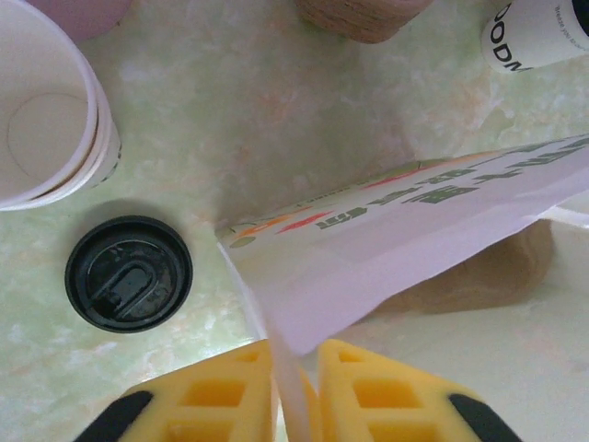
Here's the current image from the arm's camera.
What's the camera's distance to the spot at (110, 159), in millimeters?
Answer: 226 mm.
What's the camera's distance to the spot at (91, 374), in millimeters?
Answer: 287 mm.
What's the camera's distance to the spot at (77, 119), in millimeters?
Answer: 245 mm.
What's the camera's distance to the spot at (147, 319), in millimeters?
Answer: 270 mm.
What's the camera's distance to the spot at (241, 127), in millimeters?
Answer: 310 mm.
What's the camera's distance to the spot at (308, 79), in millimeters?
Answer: 324 mm.
